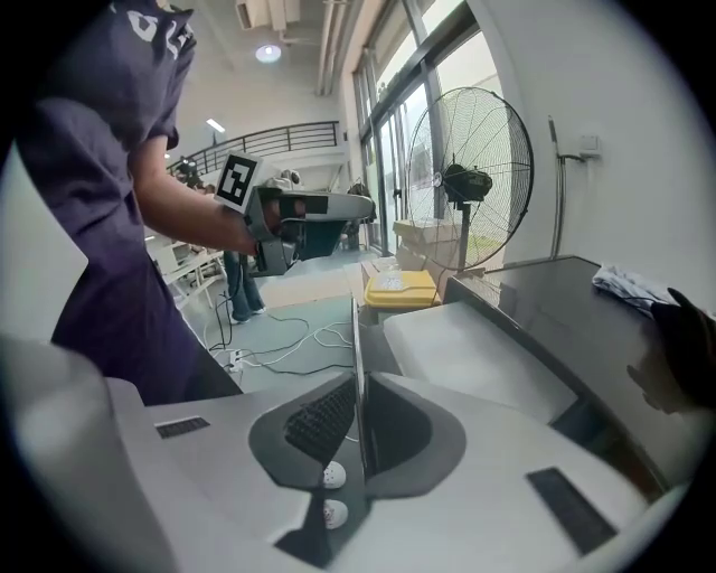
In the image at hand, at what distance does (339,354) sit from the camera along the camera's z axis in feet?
4.01

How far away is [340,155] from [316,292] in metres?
4.44

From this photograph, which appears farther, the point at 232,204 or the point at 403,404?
the point at 232,204

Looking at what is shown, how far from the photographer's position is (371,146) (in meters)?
3.00

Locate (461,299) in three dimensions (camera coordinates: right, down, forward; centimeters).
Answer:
(13.8, 1.6, 21.0)

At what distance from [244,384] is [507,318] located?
1.41 meters

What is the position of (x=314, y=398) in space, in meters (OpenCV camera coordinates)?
(-0.021, 0.052, 0.069)

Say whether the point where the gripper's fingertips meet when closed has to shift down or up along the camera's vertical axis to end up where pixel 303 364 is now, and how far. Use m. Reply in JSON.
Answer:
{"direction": "down", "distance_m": 0.507}

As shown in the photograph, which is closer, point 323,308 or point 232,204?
point 232,204

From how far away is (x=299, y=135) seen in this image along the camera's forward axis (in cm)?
389.2

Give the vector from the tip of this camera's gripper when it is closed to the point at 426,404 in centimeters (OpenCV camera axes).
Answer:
(3.6, -0.2, -4.4)

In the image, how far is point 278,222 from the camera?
181mm

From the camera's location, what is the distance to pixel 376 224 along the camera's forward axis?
12.925 feet

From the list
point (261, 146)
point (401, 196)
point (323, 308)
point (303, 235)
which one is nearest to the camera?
point (303, 235)

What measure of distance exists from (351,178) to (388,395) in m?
4.77

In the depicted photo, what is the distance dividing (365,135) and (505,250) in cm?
410.6

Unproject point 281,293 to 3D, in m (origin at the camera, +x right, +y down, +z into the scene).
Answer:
(-1.132, 0.090, 2.310)

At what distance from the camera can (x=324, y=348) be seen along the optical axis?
1.29 meters

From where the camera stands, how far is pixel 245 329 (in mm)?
1566

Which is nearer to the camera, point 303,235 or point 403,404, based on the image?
point 403,404

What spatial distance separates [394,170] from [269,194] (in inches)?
116.09

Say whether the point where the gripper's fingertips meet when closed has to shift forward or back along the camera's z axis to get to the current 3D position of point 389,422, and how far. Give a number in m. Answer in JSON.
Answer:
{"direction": "back", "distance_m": 0.030}

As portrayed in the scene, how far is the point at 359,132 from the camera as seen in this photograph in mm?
3308

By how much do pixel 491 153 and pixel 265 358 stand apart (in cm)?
229.4

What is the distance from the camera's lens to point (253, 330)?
1.54 m

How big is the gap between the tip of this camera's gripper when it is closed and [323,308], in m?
1.81

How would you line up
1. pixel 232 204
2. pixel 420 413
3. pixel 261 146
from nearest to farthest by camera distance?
pixel 420 413
pixel 232 204
pixel 261 146
